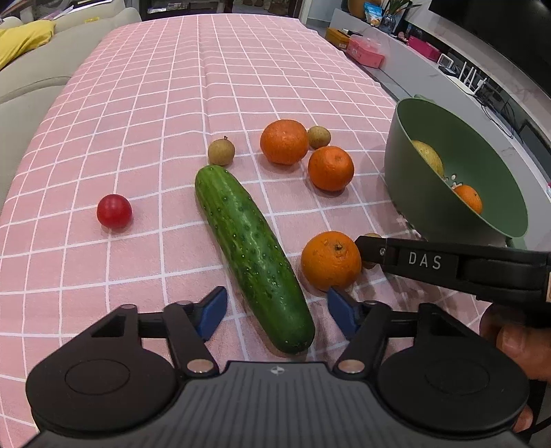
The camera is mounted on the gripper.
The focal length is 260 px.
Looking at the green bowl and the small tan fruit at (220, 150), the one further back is the small tan fruit.
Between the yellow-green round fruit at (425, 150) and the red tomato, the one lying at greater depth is the yellow-green round fruit.
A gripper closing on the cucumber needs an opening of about 36 mm.
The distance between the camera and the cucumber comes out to 154 mm.
